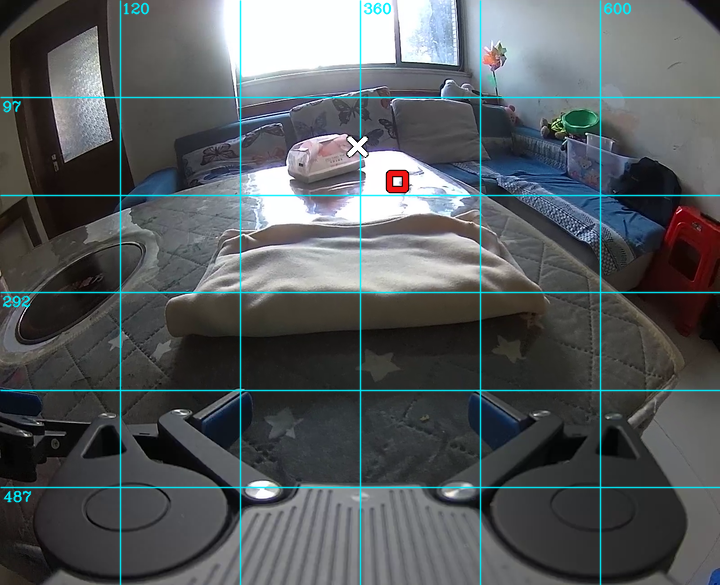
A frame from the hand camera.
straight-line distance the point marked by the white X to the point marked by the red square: 12 centimetres
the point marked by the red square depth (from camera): 50 centimetres
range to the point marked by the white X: 55 centimetres
